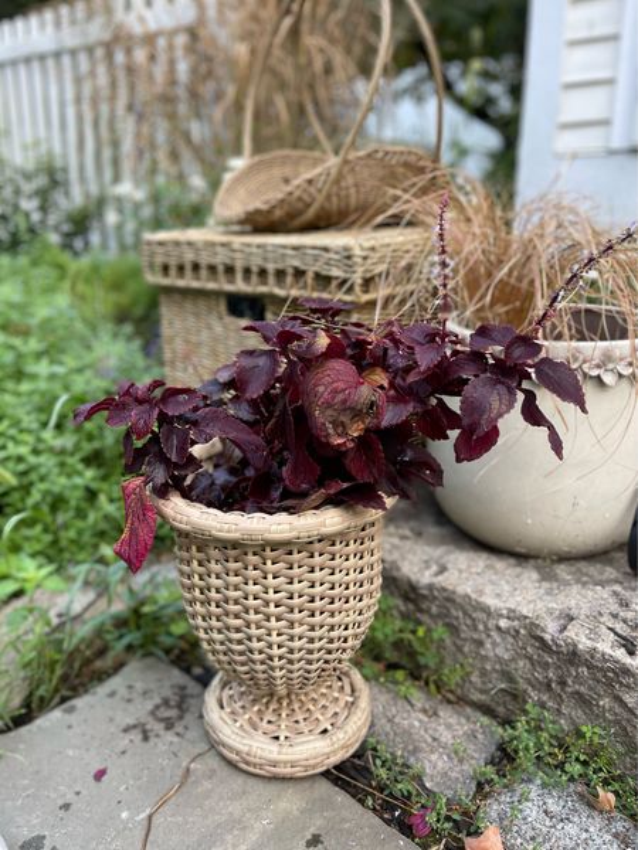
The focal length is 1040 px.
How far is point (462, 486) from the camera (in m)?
1.301
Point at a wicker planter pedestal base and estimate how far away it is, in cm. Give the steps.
Position in the image: (288, 724)
Edges: (206, 728), (369, 718)
Size in pixels = √((369 − 206)² + (728 − 718)²) = 163 px
True size ≈ 18.3 cm
Depth = focal length × true size / size in pixels = 1040 × 18.3 / 163 = 116.8 cm
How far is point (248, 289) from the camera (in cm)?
152.8
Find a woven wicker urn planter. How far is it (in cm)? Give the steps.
Position in the image: (281, 628)
Edges: (264, 514), (301, 775)
Size in pixels = √((301 − 264)² + (775 − 514)²) = 264 px
True size ≈ 27.4 cm
Depth = focal length × true size / size in pixels = 1040 × 27.4 / 264 = 107.9 cm
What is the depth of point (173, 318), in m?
1.732
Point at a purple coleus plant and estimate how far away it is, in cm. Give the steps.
Position in the image: (326, 415)
Edges: (126, 462), (564, 364)
Size in pixels = √((564 − 126)² + (462 − 364)²) = 449 px
True size ≈ 44.6 cm
Depth = focal length × true size / size in pixels = 1040 × 44.6 / 449 = 103.3 cm
